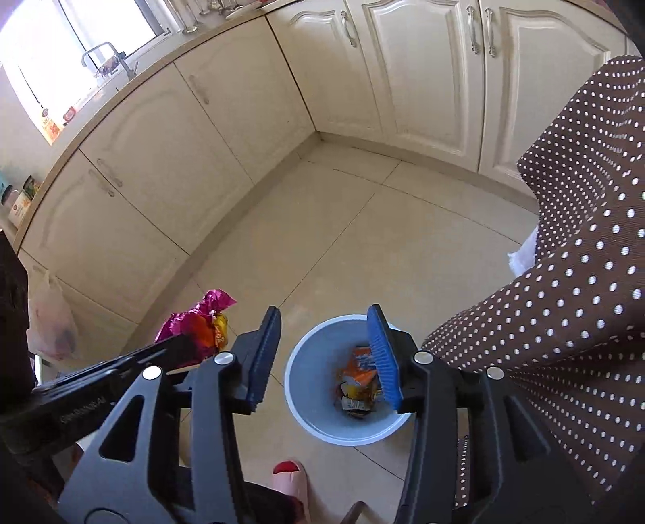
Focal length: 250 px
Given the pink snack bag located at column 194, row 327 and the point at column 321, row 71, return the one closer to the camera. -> The pink snack bag located at column 194, row 327
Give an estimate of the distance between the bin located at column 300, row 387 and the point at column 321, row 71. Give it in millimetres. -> 1051 mm
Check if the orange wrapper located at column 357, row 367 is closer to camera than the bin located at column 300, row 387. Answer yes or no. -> No
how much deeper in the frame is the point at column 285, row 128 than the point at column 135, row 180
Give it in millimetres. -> 378 mm
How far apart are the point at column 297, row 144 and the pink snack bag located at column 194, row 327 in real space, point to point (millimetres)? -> 1130 mm
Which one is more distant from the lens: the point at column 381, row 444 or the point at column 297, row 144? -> The point at column 297, row 144
